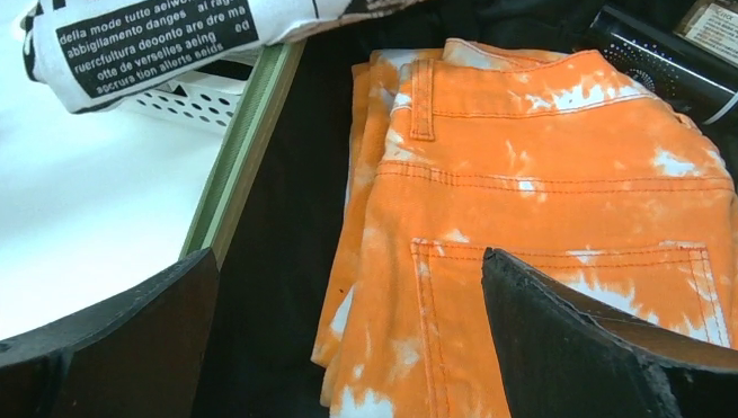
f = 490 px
At what distance from the camera does the spot at (584, 224) appear?
A. 26.9 centimetres
B. 15.3 centimetres
A
Where along the depth axis is the spot at (512, 126), counting from the camera?
A. 30.3 centimetres
B. 16.9 centimetres
C. 54.2 centimetres
A
please estimate depth for the spot at (223, 415)
A. 4.6 centimetres
B. 13.4 centimetres
C. 7.9 centimetres
D. 23.0 centimetres
D
How far into the scene is the spot at (287, 183), counting from the camera?
A. 6.6 centimetres
B. 27.2 centimetres
C. 13.4 centimetres
B
What's the distance from my viewpoint to the spot at (597, 340)?
A. 8.0 centimetres
B. 12.7 centimetres
C. 5.1 centimetres
A
Guess how far the spot at (210, 288) is from the lens.
A. 13.7 centimetres
B. 37.9 centimetres
C. 19.3 centimetres
D. 27.0 centimetres
A
Give me the range from the camera to the spot at (275, 279).
A. 2.8 centimetres
B. 25.7 centimetres
C. 5.8 centimetres
D. 12.2 centimetres
B
Now find how far the spot at (512, 126) is from the spot at (210, 288).
A. 22.5 centimetres
B. 35.4 centimetres
A
